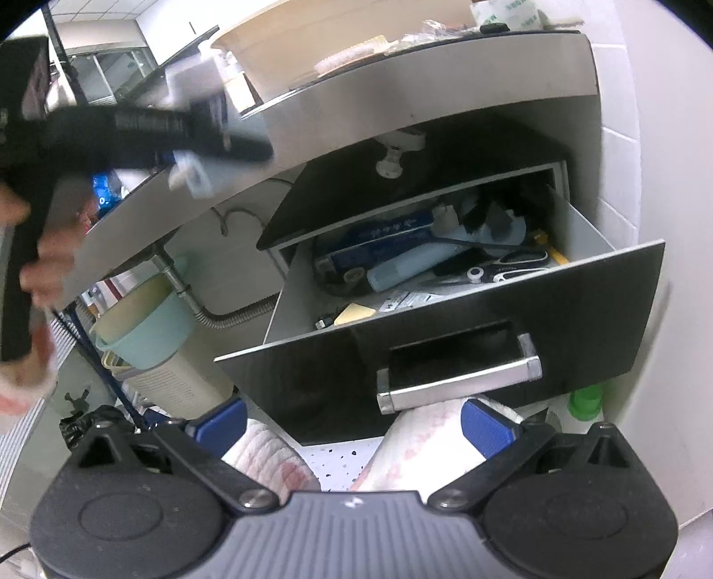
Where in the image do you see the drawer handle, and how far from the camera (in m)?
(459, 374), 0.272 m

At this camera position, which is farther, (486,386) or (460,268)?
(460,268)

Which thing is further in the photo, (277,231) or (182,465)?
(277,231)

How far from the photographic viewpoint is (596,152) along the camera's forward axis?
0.288 m

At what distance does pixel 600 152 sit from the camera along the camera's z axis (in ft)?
0.912

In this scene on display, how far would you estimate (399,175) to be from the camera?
435mm

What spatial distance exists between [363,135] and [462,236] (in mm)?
242

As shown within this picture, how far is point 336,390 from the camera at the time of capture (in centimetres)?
34.4

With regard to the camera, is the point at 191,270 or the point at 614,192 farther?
the point at 191,270

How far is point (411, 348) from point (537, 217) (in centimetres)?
30.5

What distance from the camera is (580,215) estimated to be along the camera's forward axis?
322 mm

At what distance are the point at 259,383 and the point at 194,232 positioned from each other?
0.709 m

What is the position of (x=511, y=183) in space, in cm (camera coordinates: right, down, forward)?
(22.2, -20.4, 41.4)

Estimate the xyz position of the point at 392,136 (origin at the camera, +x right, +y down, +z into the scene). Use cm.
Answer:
(5.8, -31.6, 49.6)

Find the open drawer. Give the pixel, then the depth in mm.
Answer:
(446,285), 474 mm

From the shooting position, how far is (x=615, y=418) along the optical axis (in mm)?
390

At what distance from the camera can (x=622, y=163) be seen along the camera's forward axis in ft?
0.796

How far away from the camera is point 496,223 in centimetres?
43.2

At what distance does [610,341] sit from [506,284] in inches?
6.21
